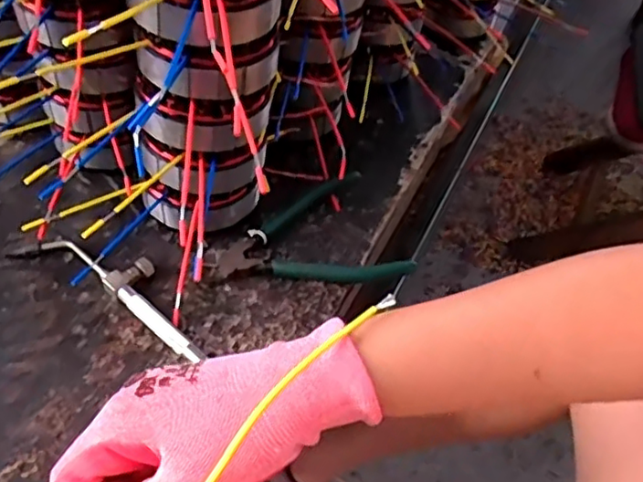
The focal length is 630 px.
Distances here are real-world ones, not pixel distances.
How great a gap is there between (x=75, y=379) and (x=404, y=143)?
0.337 metres

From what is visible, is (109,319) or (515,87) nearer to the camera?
(109,319)

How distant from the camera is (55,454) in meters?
0.346

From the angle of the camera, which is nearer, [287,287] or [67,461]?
[67,461]

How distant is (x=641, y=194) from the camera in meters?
1.370

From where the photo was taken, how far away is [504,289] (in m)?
0.292

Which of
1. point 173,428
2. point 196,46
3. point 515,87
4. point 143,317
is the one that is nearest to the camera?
point 173,428

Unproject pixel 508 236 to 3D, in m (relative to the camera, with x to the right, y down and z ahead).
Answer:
(0.363, -0.008, 1.243)

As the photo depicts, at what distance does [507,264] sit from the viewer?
1.162 metres

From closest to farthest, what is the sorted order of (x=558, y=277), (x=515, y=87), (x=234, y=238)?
(x=558, y=277)
(x=234, y=238)
(x=515, y=87)

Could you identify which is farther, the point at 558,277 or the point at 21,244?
the point at 21,244

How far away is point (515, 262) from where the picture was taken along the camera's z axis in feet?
3.805

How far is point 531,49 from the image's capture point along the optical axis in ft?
4.986

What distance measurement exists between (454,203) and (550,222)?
190 mm

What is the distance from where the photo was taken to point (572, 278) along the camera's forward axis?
0.287m

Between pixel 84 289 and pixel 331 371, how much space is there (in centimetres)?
23.3

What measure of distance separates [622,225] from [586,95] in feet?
1.962

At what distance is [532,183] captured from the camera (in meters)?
1.342

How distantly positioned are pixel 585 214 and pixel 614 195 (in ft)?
0.236

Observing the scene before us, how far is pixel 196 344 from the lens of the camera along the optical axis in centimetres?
40.2

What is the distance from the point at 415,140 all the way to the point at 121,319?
0.302 metres

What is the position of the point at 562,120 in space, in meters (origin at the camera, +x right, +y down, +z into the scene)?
(0.557, -0.278, 1.486)

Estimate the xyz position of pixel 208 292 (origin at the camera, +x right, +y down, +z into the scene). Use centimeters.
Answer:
(-7.8, 3.6, 43.3)
